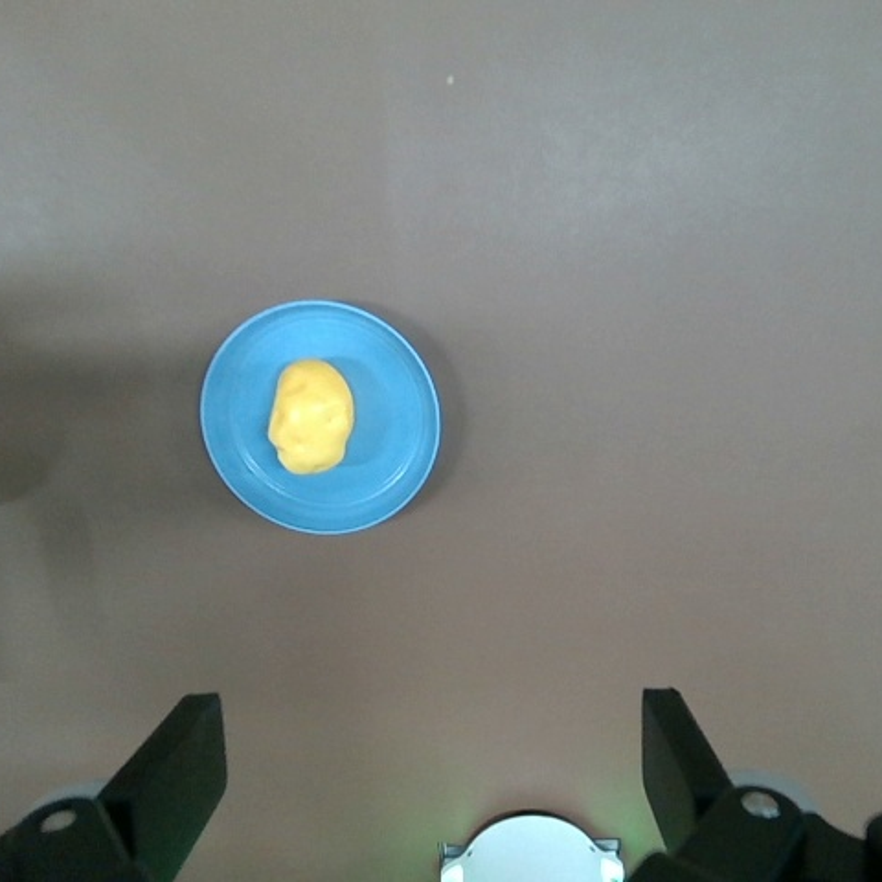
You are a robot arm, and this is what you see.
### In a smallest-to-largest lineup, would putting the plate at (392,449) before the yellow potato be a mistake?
Yes

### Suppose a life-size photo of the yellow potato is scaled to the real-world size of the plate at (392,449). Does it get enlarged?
Yes

